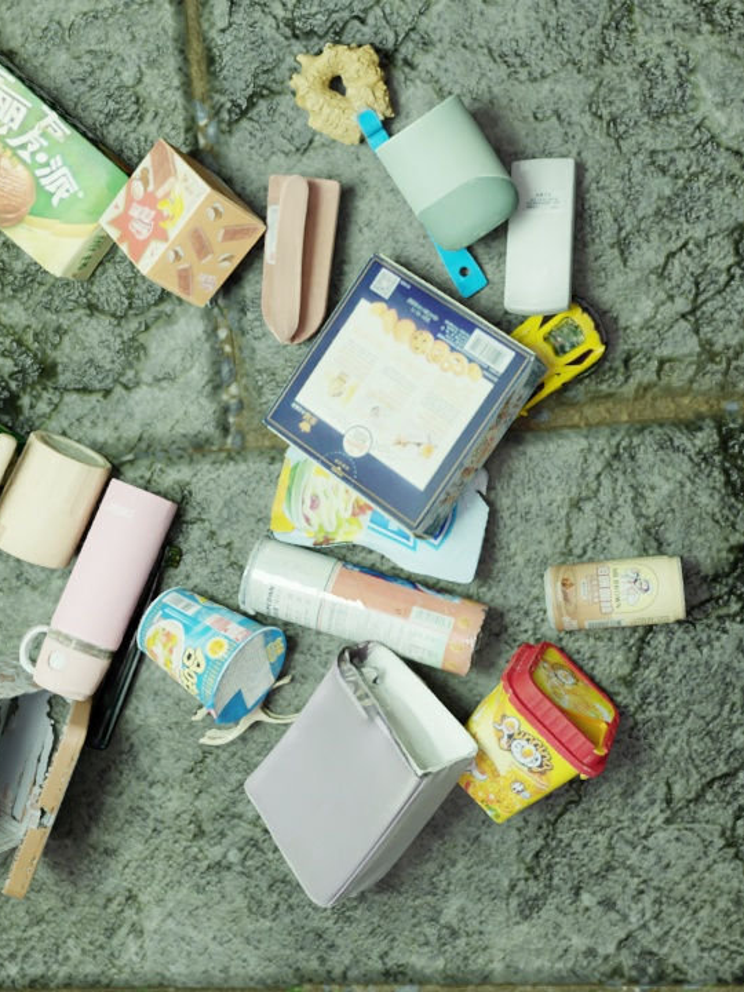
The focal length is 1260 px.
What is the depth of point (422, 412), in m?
1.06
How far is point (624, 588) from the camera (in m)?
1.07
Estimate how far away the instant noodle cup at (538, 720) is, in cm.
110.4
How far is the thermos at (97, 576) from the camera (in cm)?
115.8
